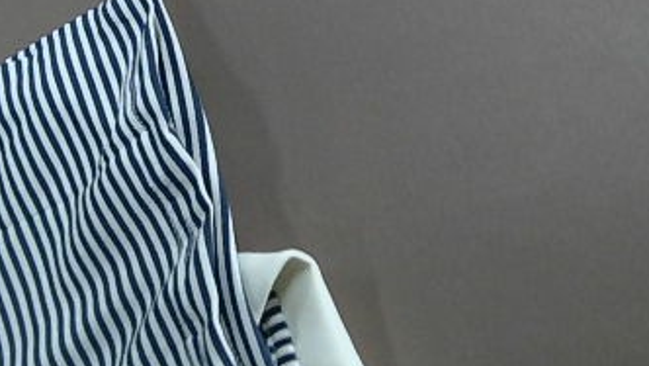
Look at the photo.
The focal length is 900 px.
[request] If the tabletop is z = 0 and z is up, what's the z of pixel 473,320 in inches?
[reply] Its height is 0.0 inches.
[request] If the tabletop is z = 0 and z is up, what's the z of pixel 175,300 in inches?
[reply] Its height is 0.6 inches.
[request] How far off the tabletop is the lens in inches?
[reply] The camera is at 12.5 inches.
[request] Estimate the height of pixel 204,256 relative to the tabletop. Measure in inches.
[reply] Its height is 0.7 inches.
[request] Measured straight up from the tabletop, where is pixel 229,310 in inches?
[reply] Its height is 0.6 inches.
